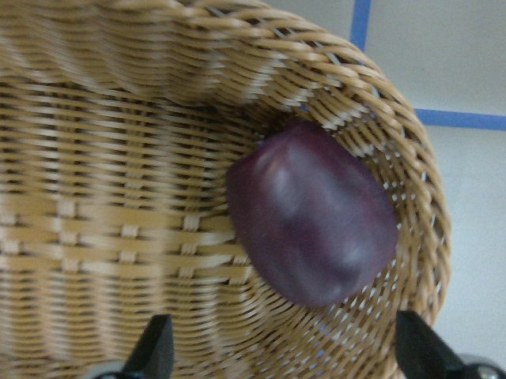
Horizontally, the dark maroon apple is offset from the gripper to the right.
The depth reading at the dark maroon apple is 15.9 cm.
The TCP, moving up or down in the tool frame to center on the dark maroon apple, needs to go 4.7 cm up.
